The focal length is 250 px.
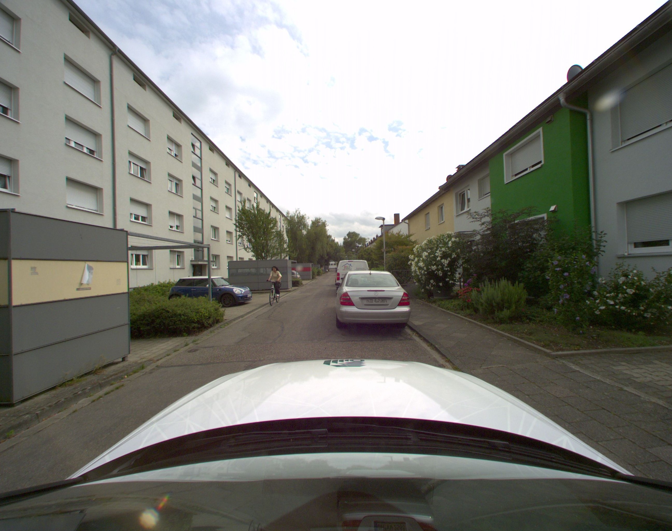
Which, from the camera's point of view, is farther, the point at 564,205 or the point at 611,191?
the point at 564,205

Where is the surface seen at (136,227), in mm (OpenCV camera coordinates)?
(-12367, -2171, 15198)

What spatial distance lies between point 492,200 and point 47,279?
41.3 feet

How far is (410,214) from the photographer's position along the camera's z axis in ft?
70.9

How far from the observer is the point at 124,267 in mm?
4446

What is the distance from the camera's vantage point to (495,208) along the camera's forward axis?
403 inches

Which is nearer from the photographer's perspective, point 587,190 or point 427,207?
point 587,190

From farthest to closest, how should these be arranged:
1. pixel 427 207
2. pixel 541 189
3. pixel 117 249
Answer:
pixel 427 207
pixel 541 189
pixel 117 249

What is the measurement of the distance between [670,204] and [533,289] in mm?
3062

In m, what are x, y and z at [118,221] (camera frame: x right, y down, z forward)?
(-12.36, -2.31, 14.01)

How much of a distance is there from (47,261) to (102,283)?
2.71 feet

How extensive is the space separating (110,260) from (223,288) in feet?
24.9

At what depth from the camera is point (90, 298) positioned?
3800 millimetres

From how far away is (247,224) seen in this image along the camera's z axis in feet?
76.4

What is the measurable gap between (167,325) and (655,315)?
33.1 feet

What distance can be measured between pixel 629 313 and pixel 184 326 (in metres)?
9.32

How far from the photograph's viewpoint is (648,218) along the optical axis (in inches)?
229

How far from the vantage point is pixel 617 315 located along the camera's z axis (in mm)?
4844

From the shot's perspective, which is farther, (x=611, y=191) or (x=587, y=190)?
(x=587, y=190)

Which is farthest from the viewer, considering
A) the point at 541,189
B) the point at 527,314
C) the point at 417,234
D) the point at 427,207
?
the point at 417,234

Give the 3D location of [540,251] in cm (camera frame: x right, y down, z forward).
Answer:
(506, -32, 635)

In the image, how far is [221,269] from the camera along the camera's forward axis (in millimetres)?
26177

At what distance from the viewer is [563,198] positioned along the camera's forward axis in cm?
714
